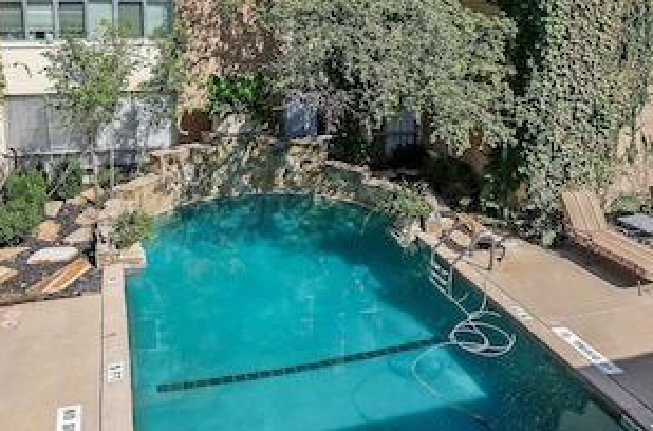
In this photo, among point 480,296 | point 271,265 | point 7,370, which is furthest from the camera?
point 271,265

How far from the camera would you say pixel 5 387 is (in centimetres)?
779

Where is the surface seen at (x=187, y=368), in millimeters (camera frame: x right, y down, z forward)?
(-1835, 2001, 9138)

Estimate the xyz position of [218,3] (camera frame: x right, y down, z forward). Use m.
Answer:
(-2.52, -4.93, 16.11)

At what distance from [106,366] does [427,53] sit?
8.07 metres

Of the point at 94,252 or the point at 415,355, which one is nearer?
the point at 415,355

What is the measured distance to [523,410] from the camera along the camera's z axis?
8243mm

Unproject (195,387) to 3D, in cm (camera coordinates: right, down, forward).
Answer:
(-163, 213, 866)

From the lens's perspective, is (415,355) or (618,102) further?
(618,102)

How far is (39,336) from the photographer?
29.6 ft

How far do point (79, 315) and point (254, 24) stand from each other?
9.89m

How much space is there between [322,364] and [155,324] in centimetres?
277

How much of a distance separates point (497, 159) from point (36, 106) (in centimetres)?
1045

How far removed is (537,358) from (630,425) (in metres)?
1.74

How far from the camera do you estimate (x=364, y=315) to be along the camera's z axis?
10.8 meters

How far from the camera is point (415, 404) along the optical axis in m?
8.37

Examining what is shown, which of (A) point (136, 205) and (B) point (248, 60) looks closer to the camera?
(A) point (136, 205)

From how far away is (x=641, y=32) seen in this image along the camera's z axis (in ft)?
43.8

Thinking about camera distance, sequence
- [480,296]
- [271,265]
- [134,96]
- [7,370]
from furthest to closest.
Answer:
1. [134,96]
2. [271,265]
3. [480,296]
4. [7,370]

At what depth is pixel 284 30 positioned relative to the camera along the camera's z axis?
48.1ft

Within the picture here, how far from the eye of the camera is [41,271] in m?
11.2

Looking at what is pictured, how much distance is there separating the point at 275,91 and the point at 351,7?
471 cm

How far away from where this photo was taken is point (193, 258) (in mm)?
13093
